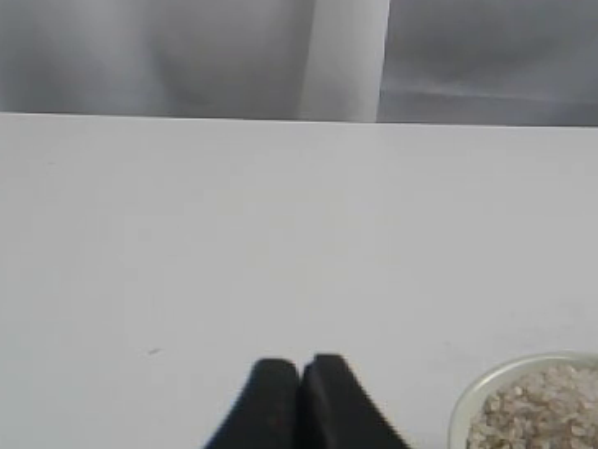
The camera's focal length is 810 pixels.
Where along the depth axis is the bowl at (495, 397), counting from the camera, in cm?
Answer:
32.8cm from the camera.
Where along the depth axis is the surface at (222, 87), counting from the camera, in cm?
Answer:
71.0cm from the camera.
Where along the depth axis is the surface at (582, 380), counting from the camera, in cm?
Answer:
32.9cm from the camera.
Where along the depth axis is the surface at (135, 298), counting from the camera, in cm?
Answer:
44.9cm from the camera.
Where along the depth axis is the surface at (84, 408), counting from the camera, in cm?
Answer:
37.7cm from the camera.
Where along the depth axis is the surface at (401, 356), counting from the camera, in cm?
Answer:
41.3cm from the camera.
